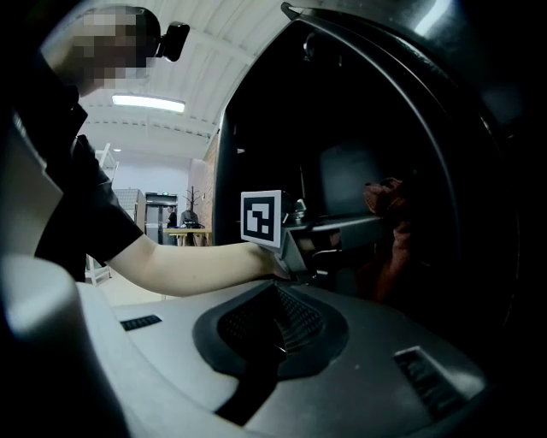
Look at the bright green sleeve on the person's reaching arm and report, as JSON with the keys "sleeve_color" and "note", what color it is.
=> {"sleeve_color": "black", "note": "The sleeve is not bright green; it is black or very dark."}
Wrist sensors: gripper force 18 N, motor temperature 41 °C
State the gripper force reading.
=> The gripper force is 18 N.
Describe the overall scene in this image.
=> A person in dark short-sleeved clothing, with a blurred face and a device strapped to the head, reaches an arm toward a gripper-like device beside a large dark opening. A reddish-brown cloth hangs at the far end of the device. Behind them is a bright room with a white ceiling and a lit ceiling light.
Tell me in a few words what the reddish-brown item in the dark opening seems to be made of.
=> Soft fabric
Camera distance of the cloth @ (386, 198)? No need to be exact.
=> 10 cm
